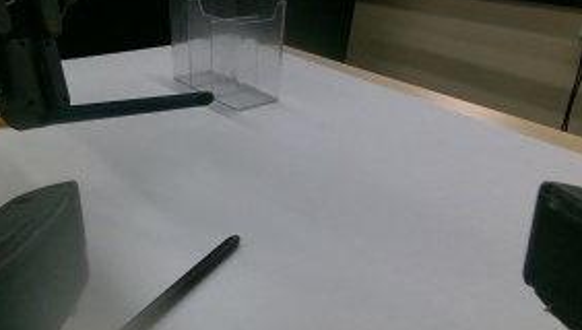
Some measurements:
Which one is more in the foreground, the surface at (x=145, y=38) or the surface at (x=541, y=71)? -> surface at (x=145, y=38)
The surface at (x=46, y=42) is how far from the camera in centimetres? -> 20.4
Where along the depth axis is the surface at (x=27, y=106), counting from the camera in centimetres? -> 19.4
